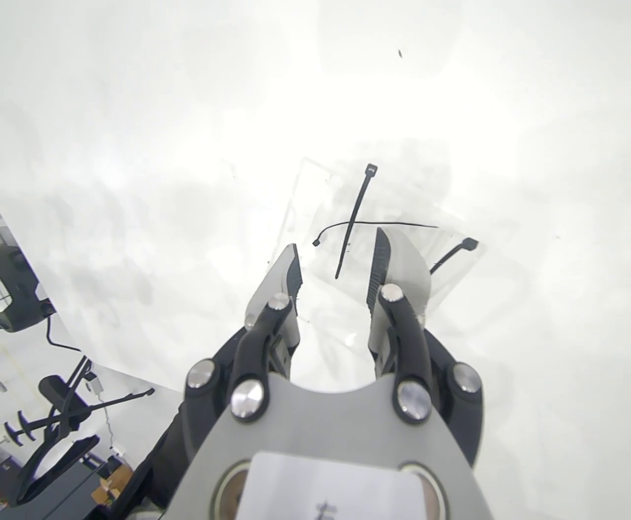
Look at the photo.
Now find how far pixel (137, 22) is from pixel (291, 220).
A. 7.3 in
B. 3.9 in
A. 7.3 in
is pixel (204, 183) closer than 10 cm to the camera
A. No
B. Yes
A. No
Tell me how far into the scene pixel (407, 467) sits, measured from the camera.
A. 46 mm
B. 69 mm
A. 46 mm
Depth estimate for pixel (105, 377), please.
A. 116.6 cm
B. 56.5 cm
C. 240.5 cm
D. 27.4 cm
C. 240.5 cm
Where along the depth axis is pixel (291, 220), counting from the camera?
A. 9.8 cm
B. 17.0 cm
B. 17.0 cm
